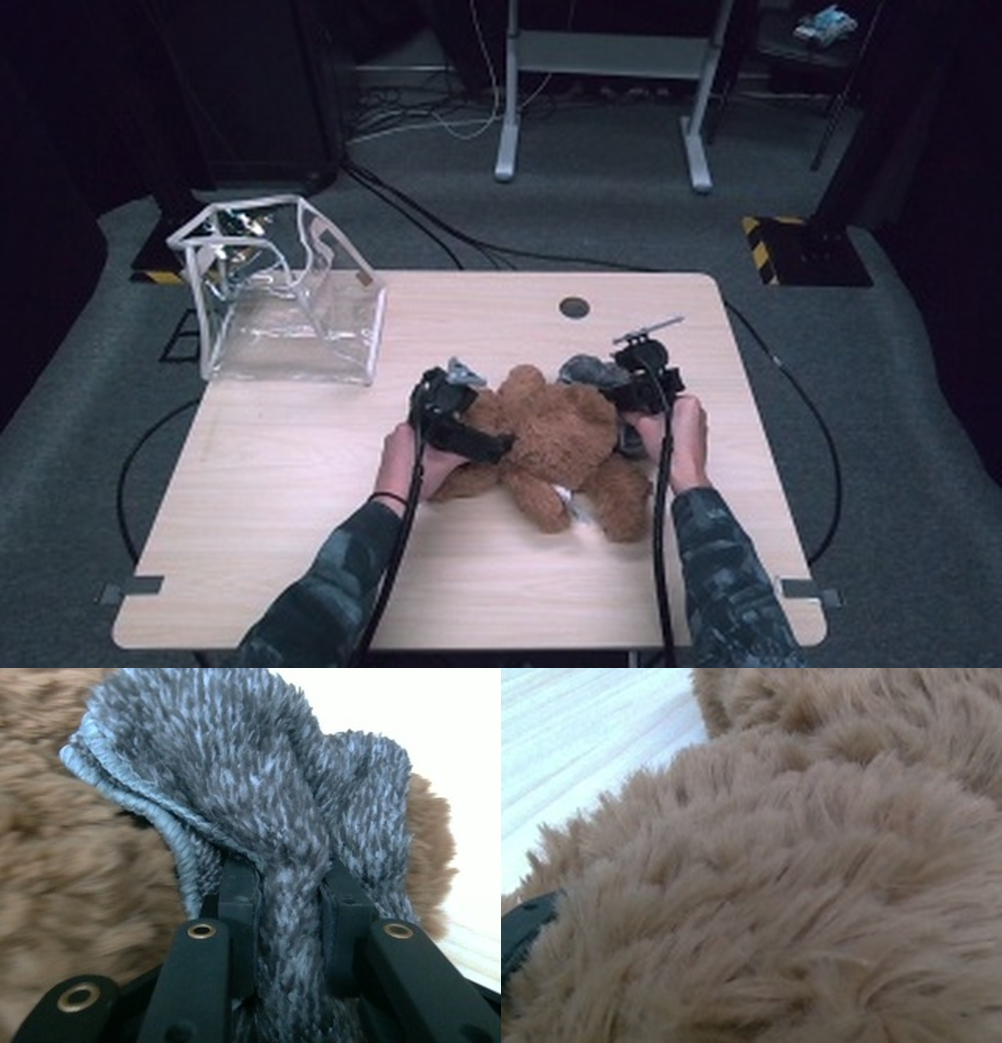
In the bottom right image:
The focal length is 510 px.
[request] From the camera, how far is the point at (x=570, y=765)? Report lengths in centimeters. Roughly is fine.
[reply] 19cm.
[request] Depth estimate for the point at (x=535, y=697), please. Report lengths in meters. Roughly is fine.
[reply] 0.21m.
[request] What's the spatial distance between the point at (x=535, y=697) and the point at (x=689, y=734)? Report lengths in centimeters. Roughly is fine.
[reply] 6cm.
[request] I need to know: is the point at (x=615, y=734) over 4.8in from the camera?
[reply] Yes.
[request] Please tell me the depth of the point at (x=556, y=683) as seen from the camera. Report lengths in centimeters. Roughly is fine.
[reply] 21cm.
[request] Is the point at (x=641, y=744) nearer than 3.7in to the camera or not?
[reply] No.
